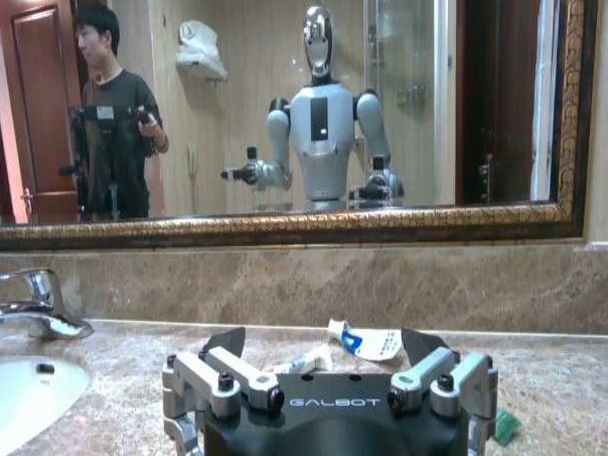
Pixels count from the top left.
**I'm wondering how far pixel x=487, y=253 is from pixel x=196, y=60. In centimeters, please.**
253.1 cm

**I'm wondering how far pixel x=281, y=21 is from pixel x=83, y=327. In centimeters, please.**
166.3 cm

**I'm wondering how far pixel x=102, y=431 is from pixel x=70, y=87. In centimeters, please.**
239.5 cm

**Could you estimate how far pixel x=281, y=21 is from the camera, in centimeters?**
193.7 cm

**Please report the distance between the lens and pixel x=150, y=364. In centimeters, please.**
59.1 cm

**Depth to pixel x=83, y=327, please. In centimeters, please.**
72.0 cm

